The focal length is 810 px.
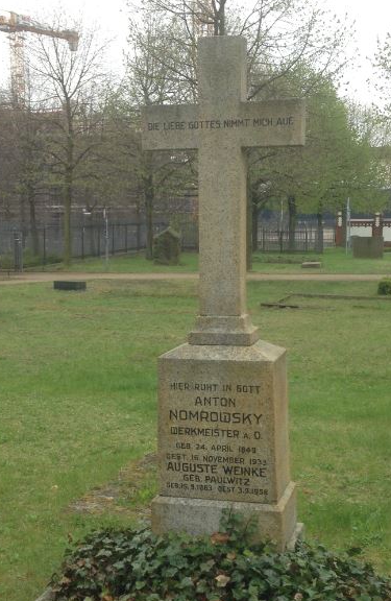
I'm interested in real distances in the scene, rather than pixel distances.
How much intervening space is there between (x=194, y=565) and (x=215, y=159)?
7.95 ft

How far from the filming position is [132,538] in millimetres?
4899

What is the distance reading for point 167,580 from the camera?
4.33 m

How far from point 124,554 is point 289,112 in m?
2.81

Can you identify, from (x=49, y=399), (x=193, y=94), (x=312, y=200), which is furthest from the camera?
(x=312, y=200)

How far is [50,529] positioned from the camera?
19.7 feet

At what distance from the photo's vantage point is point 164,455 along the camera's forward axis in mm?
5042

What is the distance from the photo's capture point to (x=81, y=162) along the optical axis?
32.8 meters

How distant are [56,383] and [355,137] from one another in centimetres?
3513

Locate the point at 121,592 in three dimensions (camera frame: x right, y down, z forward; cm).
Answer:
(-41, 160, 442)

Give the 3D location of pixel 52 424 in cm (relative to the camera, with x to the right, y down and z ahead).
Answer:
(-159, 138, 897)

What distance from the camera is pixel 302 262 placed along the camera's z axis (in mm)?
37682

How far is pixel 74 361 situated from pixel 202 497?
7.99 metres

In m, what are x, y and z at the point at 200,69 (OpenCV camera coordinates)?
(0.03, -1.46, 5.11)

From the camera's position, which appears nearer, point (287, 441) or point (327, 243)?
point (287, 441)

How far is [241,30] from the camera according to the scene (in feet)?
82.7

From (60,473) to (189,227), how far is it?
4166cm

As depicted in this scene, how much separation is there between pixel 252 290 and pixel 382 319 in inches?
278

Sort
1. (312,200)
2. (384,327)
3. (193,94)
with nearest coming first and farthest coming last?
(384,327) → (193,94) → (312,200)

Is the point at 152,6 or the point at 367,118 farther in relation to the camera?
the point at 367,118

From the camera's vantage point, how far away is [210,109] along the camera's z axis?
199 inches

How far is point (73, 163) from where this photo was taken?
32.1 meters

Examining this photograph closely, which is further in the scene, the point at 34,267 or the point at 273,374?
the point at 34,267
